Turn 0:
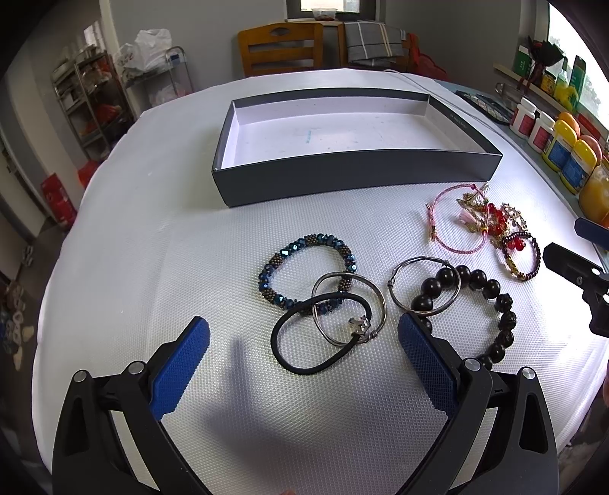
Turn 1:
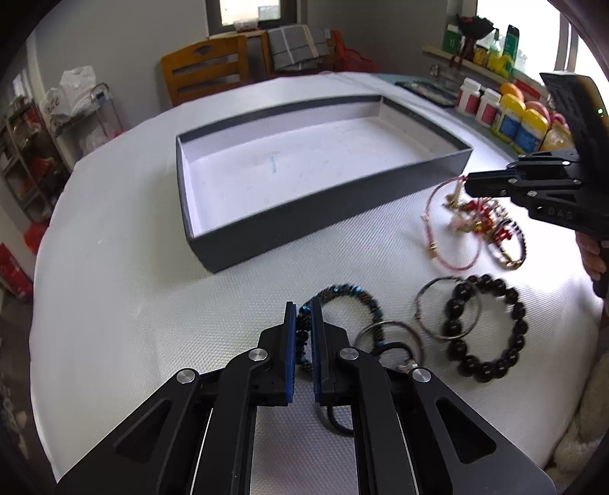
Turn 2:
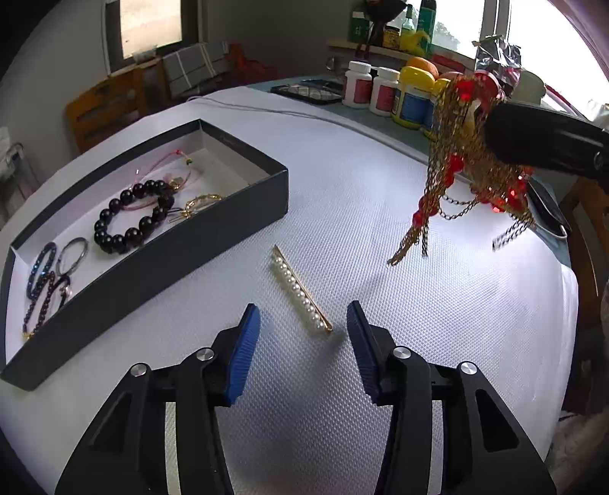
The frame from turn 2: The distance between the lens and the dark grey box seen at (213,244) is 14 cm.
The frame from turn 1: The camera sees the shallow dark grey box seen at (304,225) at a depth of 17 cm.
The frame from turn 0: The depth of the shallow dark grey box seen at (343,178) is 18 cm.
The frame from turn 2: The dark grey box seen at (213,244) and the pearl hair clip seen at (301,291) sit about 6 cm from each other.
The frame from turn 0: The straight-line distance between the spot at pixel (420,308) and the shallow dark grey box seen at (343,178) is 12 cm.
